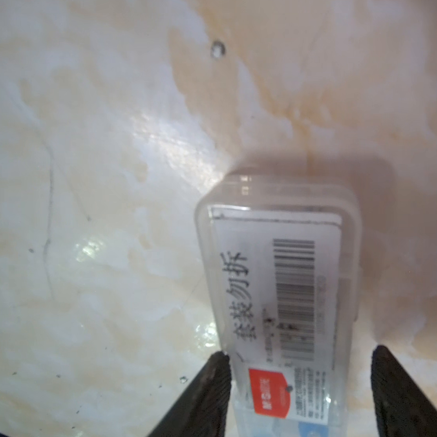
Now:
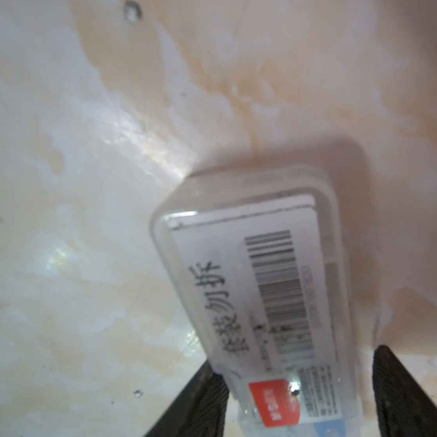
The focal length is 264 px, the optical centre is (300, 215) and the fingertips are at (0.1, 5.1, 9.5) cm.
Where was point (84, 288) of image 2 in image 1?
[149, 280]
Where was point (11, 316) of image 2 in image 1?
[85, 302]
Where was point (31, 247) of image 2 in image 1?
[110, 242]
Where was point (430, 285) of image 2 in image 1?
out of view
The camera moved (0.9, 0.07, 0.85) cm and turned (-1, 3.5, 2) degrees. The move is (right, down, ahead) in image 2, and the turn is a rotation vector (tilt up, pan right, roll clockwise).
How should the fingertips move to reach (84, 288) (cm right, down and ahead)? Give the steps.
In image 1: (149, 280)
Lens distortion: small
Corrected for the turn = (149, 280) rotated by (1, -3.5, -2) degrees = (130, 283)
Parallax in x = 130 - 84 = 46 px
Pixels from centre = 130 - 300 = -170 px
Depth = (focal length * move right - pixels from centre * move ahead) / parallax = (264 * 0.9 - (-170) * 0.85) / 46 = (237.6 - (-144.5)) / 46 = 382.1 / 46 = 8.3 cm
Right of the camera = (x - centre x) * depth / focal length = (84 - 300) * 8.3 / 264 = -6.8 cm
Down from the camera = (y - centre y) * depth / focal length = (288 - 215) * 8.3 / 264 = 2.3 cm
From the fingertips = (right, down, depth) - fingertips = (-6.8, 2.3, 8.3) - (0.1, 5.1, 9.5) = (-6.9, -2.8, -1.2) cm
Would closing now pinch that exact spot? no
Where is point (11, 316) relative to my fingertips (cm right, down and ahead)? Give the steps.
In image 1: (85, 302)
Lens distortion: small
Corrected for the turn = (85, 302) rotated by (1, -3.5, -2) degrees = (62, 310)
Parallax in x = 62 - 11 = 51 px
Pixels from centre = 62 - 300 = -238 px
Depth = (focal length * move right - pixels from centre * move ahead) / parallax = (264 * 0.9 - (-238) * 0.85) / 51 = (237.6 - (-202.3)) / 51 = 439.9 / 51 = 8.6 cm
Right of the camera ~ -9.5 cm
Down from the camera ~ 3.1 cm
From the fingertips = (right, down, depth) - fingertips = (-9.5, 3.1, 8.6) - (0.1, 5.1, 9.5) = (-9.6, -2.0, -0.9) cm
Would closing now pinch that exact spot? no
